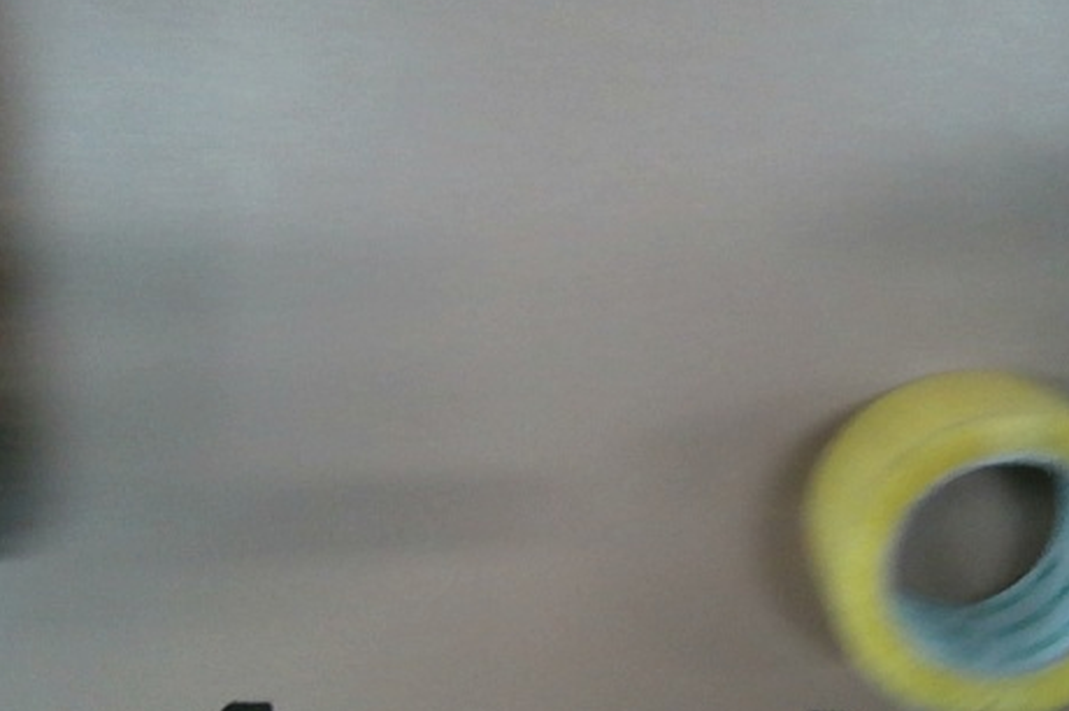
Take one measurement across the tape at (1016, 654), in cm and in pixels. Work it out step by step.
Actual size ~ 12.2 cm
Opposite edges: (942, 375), (1054, 710)
Size in pixels = sqrt((1054 - 942)**2 + (710 - 375)**2) = 353 px
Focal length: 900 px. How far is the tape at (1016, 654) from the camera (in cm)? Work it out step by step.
Distance = focal length * actual size / size in pixels = 900 * 12.2 / 353 = 31.1 cm
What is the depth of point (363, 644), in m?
0.359
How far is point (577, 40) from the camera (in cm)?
28.9
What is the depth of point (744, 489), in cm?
33.1
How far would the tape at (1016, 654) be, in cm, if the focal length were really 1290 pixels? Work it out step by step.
Distance = focal length * actual size / size in pixels = 1290 * 12.2 / 353 = 44.6 cm
